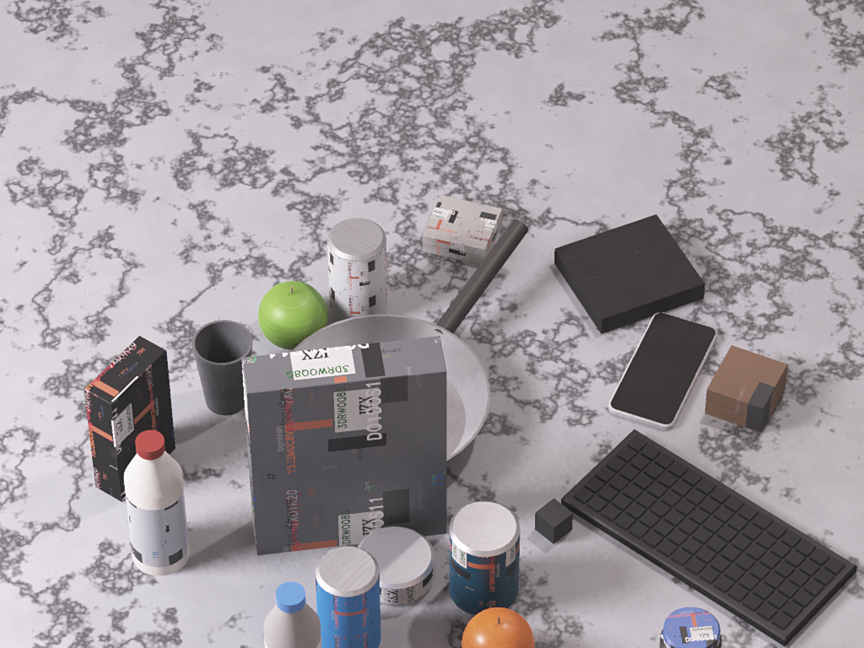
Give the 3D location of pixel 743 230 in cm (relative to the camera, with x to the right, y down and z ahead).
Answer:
(36.5, -10.9, 405.8)

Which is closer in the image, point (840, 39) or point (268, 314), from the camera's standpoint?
point (268, 314)

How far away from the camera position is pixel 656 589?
12.148 feet

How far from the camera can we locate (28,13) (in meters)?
4.313

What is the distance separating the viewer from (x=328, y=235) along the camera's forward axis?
12.764 feet

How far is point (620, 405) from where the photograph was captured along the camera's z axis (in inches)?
152.23

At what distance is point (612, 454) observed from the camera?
150.05 inches

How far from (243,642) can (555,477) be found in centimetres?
40.3

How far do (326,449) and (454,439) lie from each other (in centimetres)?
25.7

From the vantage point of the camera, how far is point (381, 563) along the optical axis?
12.084 ft

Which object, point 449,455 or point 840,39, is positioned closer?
point 449,455

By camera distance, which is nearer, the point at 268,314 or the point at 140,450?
the point at 140,450

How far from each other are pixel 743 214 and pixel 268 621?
0.887 metres

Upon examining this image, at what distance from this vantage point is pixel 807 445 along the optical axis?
3838 millimetres

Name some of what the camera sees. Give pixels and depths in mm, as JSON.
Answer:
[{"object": "box", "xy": [346, 443], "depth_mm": 3618}, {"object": "can", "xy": [348, 598], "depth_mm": 3551}]

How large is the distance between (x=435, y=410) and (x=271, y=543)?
10.23 inches

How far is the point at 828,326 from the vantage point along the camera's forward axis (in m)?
3.956

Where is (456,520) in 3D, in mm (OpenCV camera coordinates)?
(26, 205, 3626)
